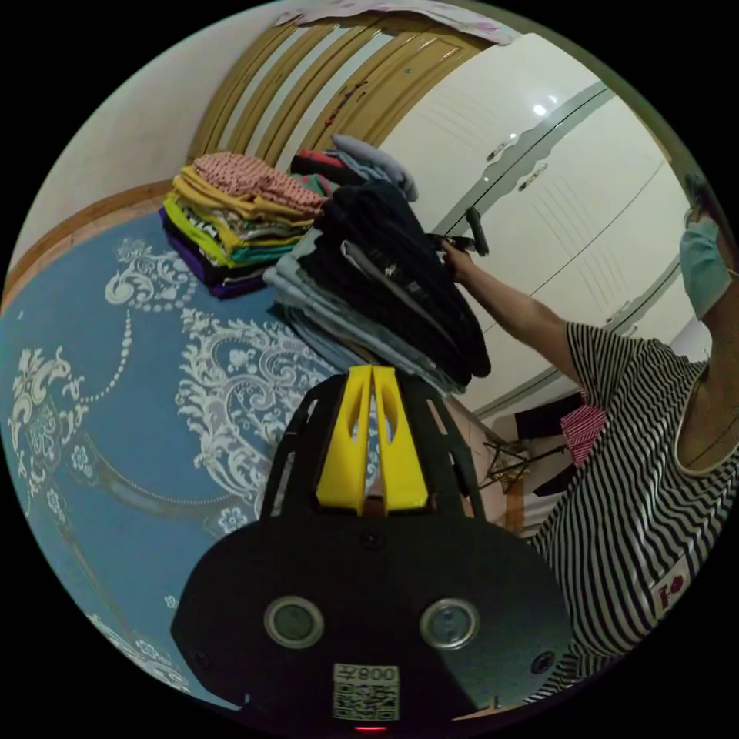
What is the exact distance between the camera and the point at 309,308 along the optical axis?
0.588 metres

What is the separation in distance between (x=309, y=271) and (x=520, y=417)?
2709 millimetres

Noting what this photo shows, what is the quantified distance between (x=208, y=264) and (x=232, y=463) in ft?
1.923

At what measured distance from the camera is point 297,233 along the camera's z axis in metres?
0.614

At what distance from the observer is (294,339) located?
0.696 metres

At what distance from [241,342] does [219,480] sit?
38.5cm

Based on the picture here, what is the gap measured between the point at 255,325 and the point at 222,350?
0.148m

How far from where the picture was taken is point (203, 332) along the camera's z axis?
503mm

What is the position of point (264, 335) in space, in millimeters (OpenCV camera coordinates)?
(-341, -131, 631)

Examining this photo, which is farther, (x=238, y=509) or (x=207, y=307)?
(x=207, y=307)

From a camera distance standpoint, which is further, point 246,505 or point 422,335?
point 422,335

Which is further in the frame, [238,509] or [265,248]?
[265,248]

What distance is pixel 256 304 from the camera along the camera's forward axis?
2.198 feet

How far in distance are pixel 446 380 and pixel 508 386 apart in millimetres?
2142

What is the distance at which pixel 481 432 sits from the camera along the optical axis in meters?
2.953

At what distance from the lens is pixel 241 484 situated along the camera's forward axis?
39.4cm

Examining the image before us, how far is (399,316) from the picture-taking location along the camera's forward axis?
53.5 centimetres

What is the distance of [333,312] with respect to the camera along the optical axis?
0.576 meters

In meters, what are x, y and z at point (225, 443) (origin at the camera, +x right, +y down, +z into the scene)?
(-0.335, 0.153, 0.417)

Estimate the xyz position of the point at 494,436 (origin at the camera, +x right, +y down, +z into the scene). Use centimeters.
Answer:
(189.8, 91.8, 299.3)

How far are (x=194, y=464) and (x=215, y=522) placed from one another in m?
0.131
